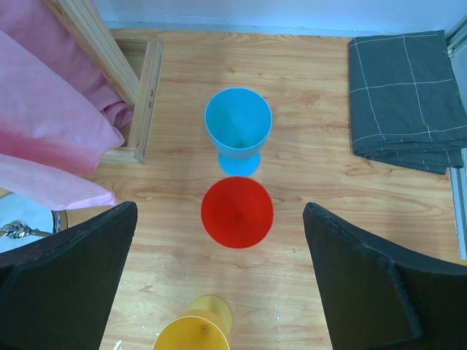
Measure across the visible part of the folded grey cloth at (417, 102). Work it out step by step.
Physical span ≈ 18.9 cm
Edges: (349, 106), (461, 101)
Span in pixels = √((461 - 349)² + (106 - 101)²) = 112 px
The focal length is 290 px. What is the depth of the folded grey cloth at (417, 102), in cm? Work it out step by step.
Distance = focal length × physical span / span in pixels = 290 × 18.9 / 112 = 48.9 cm
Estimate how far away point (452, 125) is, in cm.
48.2
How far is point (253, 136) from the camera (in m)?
0.438
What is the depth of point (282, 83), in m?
0.544
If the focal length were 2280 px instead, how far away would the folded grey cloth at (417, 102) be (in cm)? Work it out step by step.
Distance = focal length × physical span / span in pixels = 2280 × 18.9 / 112 = 384.8 cm
